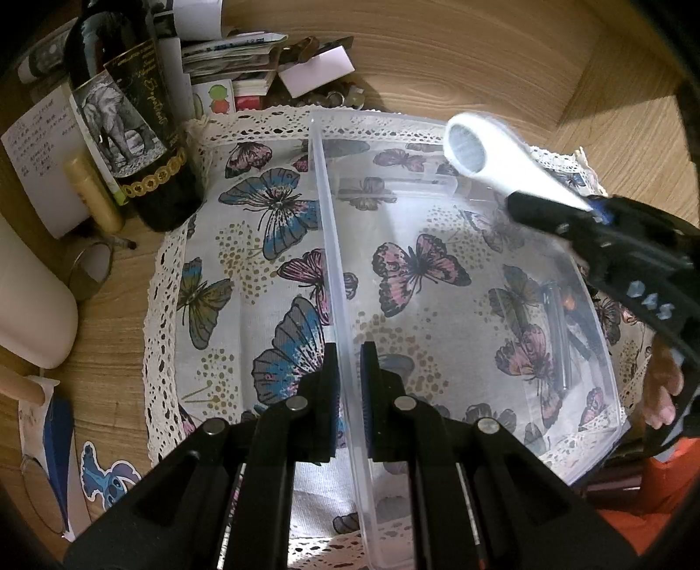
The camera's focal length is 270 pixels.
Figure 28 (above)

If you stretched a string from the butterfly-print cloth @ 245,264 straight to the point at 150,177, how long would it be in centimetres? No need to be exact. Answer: 11
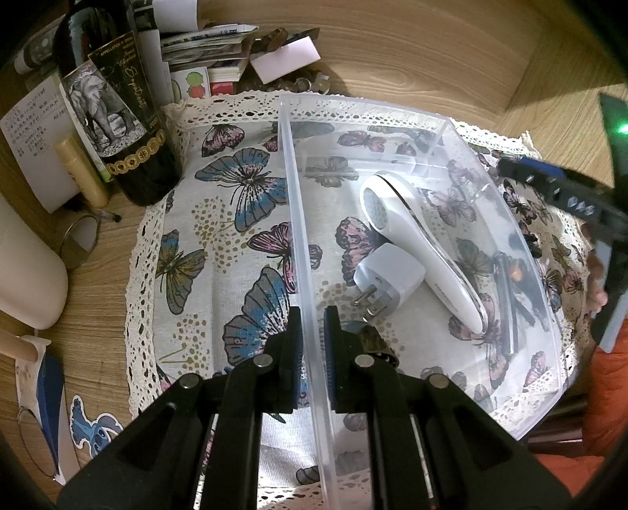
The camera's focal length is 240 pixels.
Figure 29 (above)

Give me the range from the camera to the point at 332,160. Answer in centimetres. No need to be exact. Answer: 22
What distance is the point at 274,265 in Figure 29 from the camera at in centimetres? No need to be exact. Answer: 17
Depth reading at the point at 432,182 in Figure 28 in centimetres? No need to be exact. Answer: 24
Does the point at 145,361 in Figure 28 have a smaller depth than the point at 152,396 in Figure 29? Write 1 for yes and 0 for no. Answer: 0
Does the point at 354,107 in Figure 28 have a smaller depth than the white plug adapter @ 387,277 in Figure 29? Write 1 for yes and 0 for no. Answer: 0
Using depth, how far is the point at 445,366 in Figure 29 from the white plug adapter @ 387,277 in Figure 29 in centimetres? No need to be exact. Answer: 9
